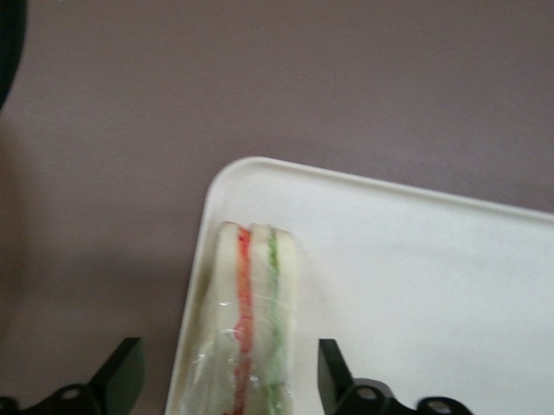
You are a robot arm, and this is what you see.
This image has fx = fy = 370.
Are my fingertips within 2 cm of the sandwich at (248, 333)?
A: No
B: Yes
A
